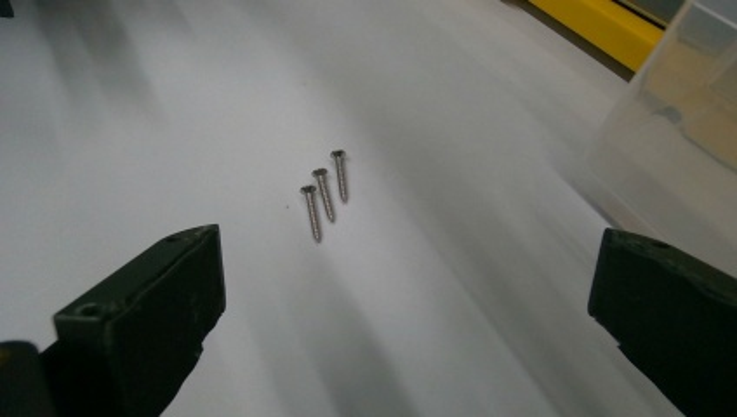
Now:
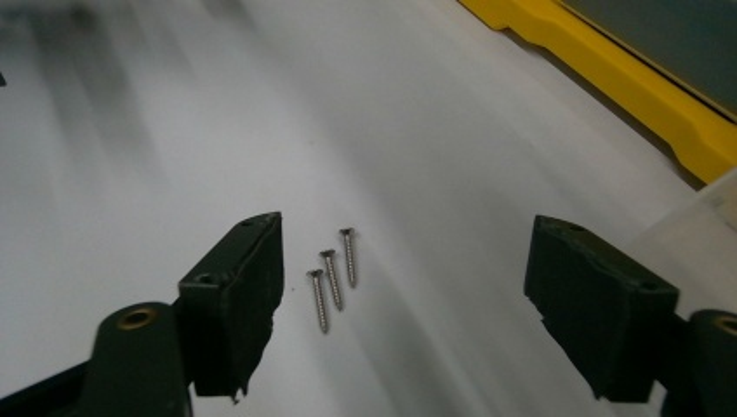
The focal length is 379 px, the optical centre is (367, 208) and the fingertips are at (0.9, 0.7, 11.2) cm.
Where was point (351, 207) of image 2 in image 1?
[342, 135]
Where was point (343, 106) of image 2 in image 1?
[334, 53]
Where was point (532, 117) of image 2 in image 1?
[514, 59]
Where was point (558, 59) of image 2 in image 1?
[539, 10]
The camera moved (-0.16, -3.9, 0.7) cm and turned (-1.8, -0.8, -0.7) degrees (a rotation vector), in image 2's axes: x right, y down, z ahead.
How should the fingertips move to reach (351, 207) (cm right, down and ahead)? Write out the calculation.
Same point in image 1: (342, 135)
Lens distortion: small
Corrected for the turn = (342, 135) rotated by (1.8, 0.8, 0.7) degrees = (348, 122)
Disparity in y = 122 − 207 = -85 px
Pixels from centre = 122 − 208 = -86 px
Depth = (focal length × move down − pixels from centre × move ahead) / disparity = (379 × (-3.9) − (-86) × 0.7) / (-85) = (-1478.1 − (-60.2)) / (-85) = -1417.9 / (-85) = 16.7 cm
Right of the camera = (x − centre x) × depth / focal length = (351 − 367) × 16.7 / 379 = -0.7 cm
Down from the camera = (y − centre y) × depth / focal length = (207 − 208) × 16.7 / 379 = 0.0 cm
From the fingertips = (right, down, depth) − fingertips = (-0.7, 0.0, 16.7) − (0.9, 0.7, 11.2) = (-1.6, -0.7, 5.5) cm
If I closed now, would that point be between the fingertips? no
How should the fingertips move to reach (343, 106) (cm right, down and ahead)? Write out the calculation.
Same point in image 1: (334, 53)
Lens distortion: small
Corrected for the turn = (334, 53) rotated by (1.8, 0.8, 0.7) degrees = (341, 39)
Disparity in y = 39 − 106 = -67 px
Pixels from centre = 39 − 208 = -169 px
Depth = (focal length × move down − pixels from centre × move ahead) / disparity = (379 × (-3.9) − (-169) × 0.7) / (-67) = (-1478.1 − (-118.3)) / (-67) = -1359.8 / (-67) = 20.3 cm
Right of the camera = (x − centre x) × depth / focal length = (343 − 367) × 20.3 / 379 = -1.3 cm
Down from the camera = (y − centre y) × depth / focal length = (106 − 208) × 20.3 / 379 = -5.5 cm
From the fingertips = (right, down, depth) − fingertips = (-1.3, -5.5, 20.3) − (0.9, 0.7, 11.2) = (-2.2, -6.2, 9.1) cm
If I closed now, would that point be between the fingertips? no
